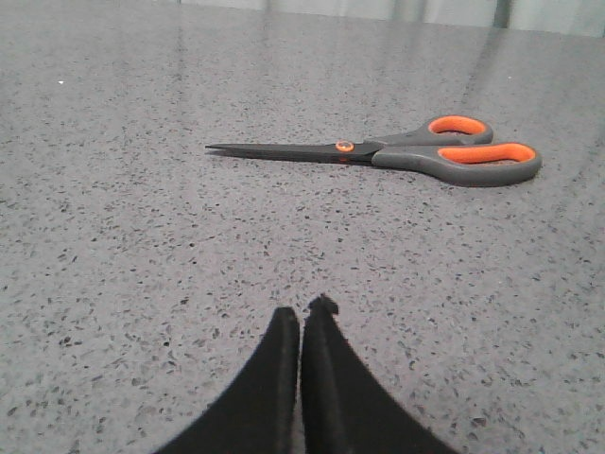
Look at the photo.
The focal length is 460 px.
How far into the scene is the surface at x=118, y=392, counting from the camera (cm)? 14.6 cm.
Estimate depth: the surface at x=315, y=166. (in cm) 27.3 cm.
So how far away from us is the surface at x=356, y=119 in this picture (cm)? 33.3 cm.
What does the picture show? A pair of grey and orange scissors lies closed on a speckled grey surface, with dark gripper tips at the bottom edge.
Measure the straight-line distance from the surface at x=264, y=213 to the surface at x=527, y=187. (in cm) 15.7 cm.
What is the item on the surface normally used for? Cutting paper or similar materials
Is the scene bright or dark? Bright
